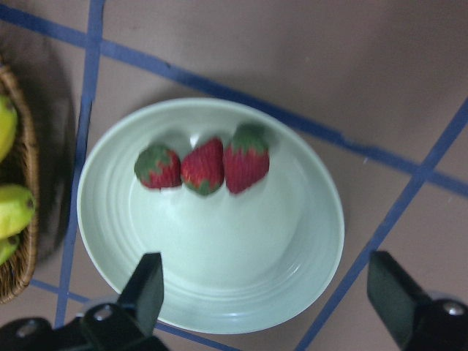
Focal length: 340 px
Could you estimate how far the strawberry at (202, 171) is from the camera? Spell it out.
Two hundred sixteen millimetres
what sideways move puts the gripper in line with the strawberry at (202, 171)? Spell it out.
Thirty-seven millimetres to the left
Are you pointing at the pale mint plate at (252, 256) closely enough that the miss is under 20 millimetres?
No
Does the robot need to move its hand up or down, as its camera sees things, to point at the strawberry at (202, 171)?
Up
